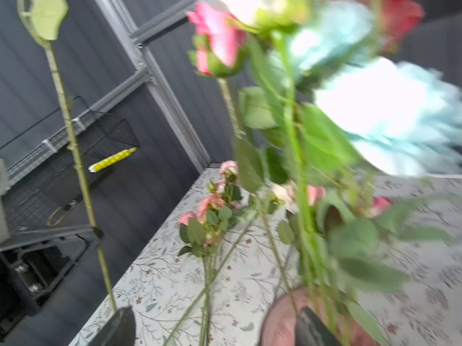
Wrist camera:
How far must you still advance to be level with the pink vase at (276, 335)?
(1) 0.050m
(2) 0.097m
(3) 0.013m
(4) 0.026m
(2) 0.097m

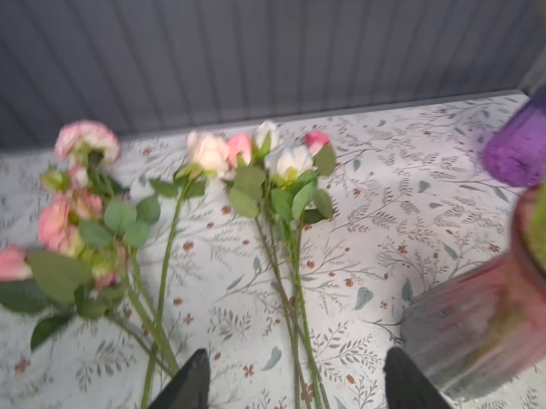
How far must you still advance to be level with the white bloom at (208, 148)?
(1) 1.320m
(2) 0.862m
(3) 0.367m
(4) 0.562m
(3) 0.367m

